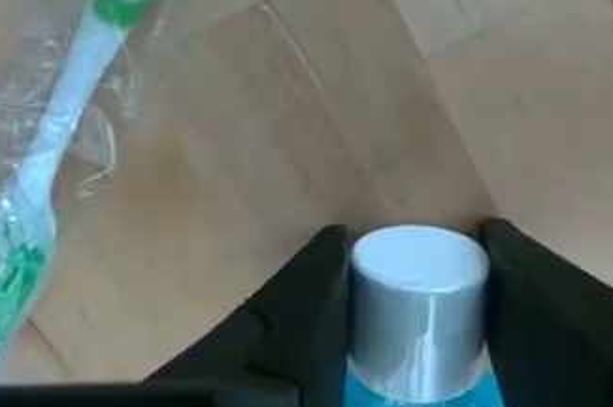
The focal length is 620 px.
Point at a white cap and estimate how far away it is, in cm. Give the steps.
Pixel: (417, 262)
Edges: (414, 402), (422, 227)
Span in pixels = sqrt((422 - 414)^2 + (402 - 227)^2) = 175 px
Physical span ≈ 2.7 cm
Distance = focal length * physical span / span in pixels = 620 * 2.7 / 175 = 9.6 cm
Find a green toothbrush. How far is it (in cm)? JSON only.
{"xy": [6, 234], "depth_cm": 10.6}
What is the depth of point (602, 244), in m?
0.103
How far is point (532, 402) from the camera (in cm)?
8.4
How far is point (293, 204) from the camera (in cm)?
10.3
